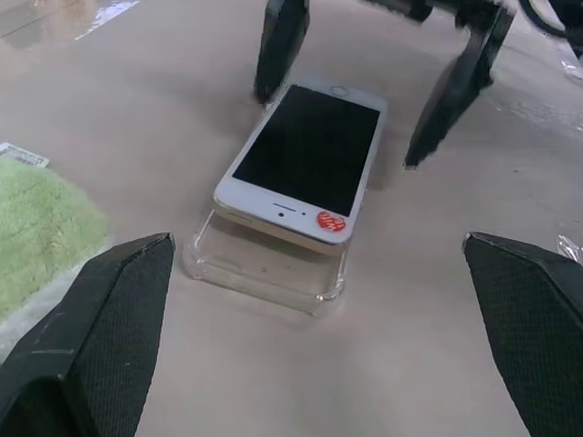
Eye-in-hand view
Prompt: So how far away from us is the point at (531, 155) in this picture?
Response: About 25.5 cm.

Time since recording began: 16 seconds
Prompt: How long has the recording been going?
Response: It has been going for 16 seconds.

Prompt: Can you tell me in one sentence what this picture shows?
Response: A white phone with a dark screen rests partly on a clear case on a pale surface, with gripper fingers around it.

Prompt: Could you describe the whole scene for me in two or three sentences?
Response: A white phone with a small red sticker lies face up, overlapping a clear case on a pale, smooth surface. Dark gripper fingers reach in from the bottom corners, and another pair of dark fingers is near the phone at the top. A fluffy light green item sits at the left edge.

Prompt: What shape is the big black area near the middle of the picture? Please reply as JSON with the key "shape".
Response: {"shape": "rectangle"}

